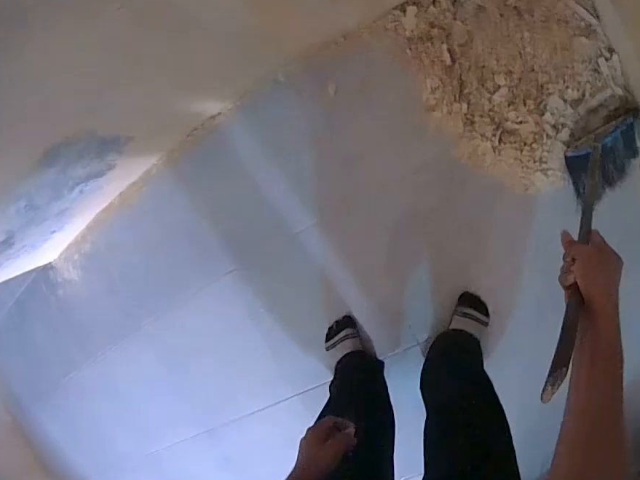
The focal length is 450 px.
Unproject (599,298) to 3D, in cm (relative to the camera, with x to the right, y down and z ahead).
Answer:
(29.4, 5.9, 40.3)

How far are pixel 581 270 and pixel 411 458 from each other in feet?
2.088

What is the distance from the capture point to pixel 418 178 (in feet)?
3.514

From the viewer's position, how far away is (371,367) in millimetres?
1161

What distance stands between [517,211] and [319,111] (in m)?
0.562

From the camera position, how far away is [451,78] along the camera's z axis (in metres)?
0.984

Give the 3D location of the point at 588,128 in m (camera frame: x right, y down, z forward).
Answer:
(0.600, -0.281, 0.878)

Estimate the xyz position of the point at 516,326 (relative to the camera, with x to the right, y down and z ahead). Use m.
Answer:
(0.500, 0.220, 1.048)

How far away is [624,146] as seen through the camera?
0.888m

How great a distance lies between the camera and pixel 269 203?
123.7 centimetres

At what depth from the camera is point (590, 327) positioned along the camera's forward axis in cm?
39.4

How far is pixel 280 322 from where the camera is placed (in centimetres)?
125.9

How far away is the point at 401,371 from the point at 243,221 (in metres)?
0.600

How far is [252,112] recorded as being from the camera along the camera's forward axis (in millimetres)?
1176

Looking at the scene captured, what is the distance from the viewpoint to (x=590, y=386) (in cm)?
37.1

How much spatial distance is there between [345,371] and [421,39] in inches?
34.92
